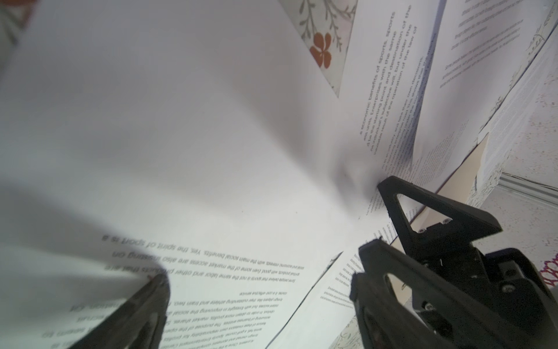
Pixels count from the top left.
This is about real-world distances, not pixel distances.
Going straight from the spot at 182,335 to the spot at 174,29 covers 6 inches.
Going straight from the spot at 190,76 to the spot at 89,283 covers 3 inches.
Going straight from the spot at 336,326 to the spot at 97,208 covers 13 inches.
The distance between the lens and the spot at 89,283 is 3 inches.
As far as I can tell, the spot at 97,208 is 3 inches from the camera.
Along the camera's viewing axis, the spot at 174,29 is 2 inches out.
